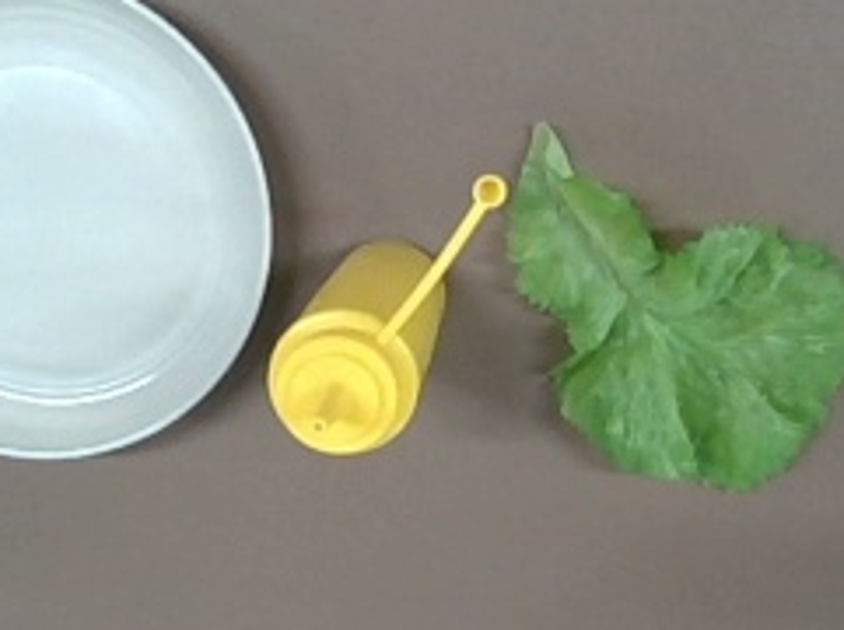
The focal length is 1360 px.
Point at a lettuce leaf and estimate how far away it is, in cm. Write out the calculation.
Location: (712, 348)
Edge pixels: (517, 268), (828, 404)
Size in pixels = √((828 − 517)² + (404 − 268)²) = 339 px
Actual size ≈ 13.9 cm
Depth = focal length × actual size / size in pixels = 1360 × 13.9 / 339 = 55.8 cm
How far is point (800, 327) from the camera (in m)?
0.54
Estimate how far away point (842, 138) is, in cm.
53.5
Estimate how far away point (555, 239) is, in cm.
53.8
